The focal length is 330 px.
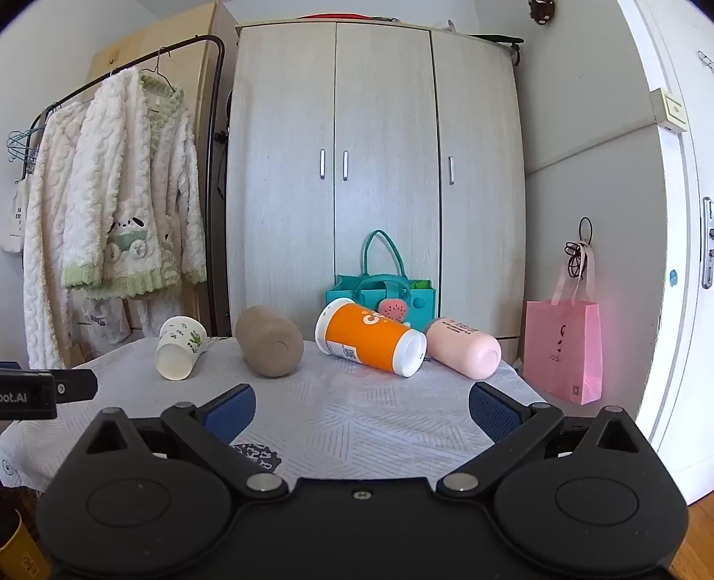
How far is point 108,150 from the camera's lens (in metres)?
0.539

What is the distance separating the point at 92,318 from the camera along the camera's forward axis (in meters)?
1.043

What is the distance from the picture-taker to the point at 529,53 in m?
0.857

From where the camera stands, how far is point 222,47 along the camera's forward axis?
640 millimetres

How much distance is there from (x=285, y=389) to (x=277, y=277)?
0.720 metres

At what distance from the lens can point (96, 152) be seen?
0.512 metres

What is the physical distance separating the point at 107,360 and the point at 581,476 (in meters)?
0.528

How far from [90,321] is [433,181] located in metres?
1.475

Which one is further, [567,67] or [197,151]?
[197,151]

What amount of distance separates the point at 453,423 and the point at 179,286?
820 millimetres

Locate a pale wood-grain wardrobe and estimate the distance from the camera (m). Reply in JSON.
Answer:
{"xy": [375, 156], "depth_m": 0.996}

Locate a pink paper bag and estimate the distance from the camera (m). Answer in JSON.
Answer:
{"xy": [563, 350], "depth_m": 0.791}

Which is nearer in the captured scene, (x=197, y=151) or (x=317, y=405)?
(x=317, y=405)

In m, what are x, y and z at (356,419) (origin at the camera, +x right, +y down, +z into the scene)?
(-0.003, 0.103, 0.306)

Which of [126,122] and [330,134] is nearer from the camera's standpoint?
[126,122]

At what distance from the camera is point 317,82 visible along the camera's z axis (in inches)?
36.23

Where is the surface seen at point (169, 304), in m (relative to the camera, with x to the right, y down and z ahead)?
(-0.641, -0.023, 0.988)

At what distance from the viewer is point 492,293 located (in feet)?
3.720

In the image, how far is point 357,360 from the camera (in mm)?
436
